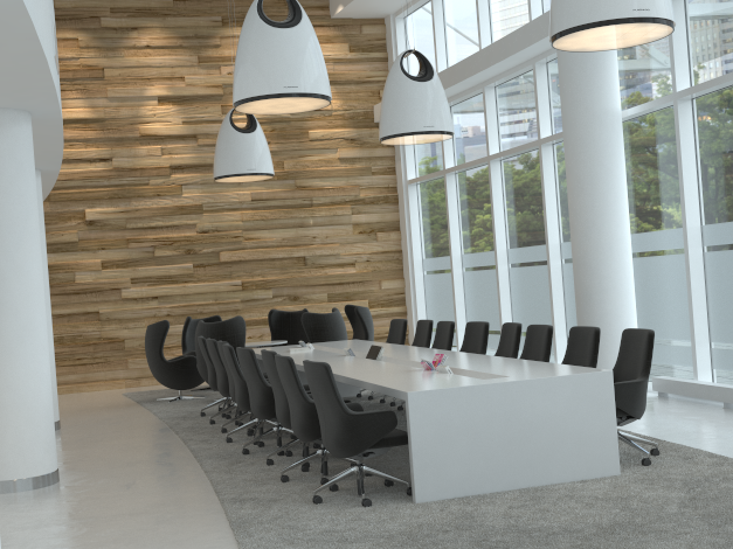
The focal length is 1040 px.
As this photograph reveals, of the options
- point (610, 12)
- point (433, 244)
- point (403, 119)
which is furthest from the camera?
point (433, 244)

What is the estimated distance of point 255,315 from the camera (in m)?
17.9

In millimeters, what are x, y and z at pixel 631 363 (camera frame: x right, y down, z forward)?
(1987, 670, 7761)

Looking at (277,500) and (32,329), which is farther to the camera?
(32,329)

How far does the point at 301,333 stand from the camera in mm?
16379

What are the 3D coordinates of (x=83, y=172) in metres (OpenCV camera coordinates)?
(-4.69, -1.69, 17.18)

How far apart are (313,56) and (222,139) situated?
19.5ft

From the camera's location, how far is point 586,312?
1147 centimetres

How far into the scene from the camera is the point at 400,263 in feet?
60.8

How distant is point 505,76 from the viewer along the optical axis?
1466 cm

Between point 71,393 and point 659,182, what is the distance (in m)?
10.3

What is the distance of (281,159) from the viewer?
59.2 feet

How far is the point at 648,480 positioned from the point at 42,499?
14.7ft

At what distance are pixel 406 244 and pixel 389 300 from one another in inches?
41.1

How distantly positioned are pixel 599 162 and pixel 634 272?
5.13 feet

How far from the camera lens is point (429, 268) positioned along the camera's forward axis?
18028 millimetres

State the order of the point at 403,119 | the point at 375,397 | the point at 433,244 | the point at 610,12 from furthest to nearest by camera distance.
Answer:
the point at 433,244 > the point at 375,397 > the point at 403,119 > the point at 610,12

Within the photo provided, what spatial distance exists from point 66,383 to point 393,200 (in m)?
6.43

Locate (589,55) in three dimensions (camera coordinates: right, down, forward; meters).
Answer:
(2.44, -2.39, 11.36)

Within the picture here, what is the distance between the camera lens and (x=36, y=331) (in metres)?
8.49

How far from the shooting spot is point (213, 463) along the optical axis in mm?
8921

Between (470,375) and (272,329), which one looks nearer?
(470,375)

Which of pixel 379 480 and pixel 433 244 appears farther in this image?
pixel 433 244
